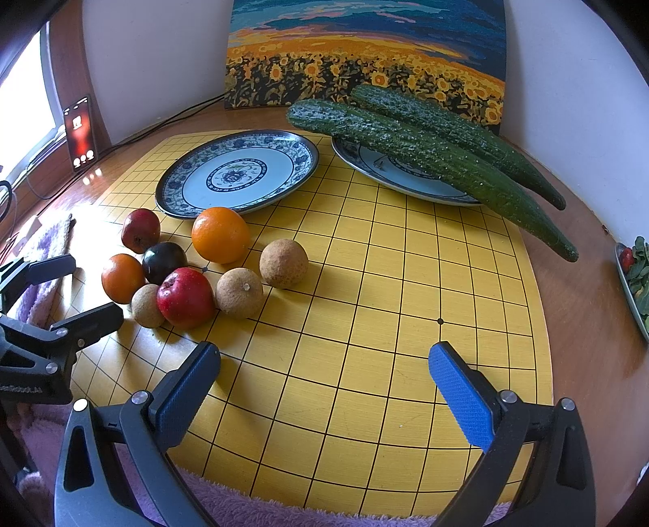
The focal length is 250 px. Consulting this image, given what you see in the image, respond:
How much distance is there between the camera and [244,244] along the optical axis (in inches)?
5.49

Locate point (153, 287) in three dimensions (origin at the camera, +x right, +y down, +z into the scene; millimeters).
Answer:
(-92, 8, 111)

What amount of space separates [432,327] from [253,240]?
0.122m

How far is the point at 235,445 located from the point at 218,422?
14 millimetres

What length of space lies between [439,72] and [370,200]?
316 mm

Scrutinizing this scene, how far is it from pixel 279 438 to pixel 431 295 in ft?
0.363

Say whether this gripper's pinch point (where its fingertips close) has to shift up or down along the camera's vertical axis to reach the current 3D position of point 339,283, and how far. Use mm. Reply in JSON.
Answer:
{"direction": "up", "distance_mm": 30}

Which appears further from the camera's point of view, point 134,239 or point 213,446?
point 134,239

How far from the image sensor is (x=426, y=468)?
80mm

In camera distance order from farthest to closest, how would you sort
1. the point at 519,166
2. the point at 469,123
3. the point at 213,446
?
the point at 469,123 → the point at 519,166 → the point at 213,446

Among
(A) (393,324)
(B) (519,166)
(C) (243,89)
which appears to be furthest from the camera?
(C) (243,89)

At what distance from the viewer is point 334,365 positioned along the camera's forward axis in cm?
11.3

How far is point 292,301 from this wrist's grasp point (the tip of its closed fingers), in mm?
28

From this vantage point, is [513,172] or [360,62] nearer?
[513,172]

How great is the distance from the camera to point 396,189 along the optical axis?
0.539 ft

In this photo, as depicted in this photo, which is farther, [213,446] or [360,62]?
[360,62]

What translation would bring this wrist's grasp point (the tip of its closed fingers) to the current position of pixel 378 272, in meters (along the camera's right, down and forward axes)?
(0.030, -0.036, 0.015)

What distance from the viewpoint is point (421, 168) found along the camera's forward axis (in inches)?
6.52

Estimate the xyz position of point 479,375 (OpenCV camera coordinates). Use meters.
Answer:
(0.056, 0.037, 0.073)

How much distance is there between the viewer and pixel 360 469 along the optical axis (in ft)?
0.270

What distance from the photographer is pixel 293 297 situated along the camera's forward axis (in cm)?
13.4

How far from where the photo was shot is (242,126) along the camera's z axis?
0.300 metres

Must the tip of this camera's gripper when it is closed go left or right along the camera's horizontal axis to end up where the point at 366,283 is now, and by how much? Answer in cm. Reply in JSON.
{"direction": "right", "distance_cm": 2.2}

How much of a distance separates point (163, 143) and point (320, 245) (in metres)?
0.330

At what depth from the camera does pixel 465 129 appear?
18.5 cm

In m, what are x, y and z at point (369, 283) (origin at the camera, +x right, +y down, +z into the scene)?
(0.025, 0.007, 0.140)

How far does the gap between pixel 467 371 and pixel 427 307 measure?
0.057 metres
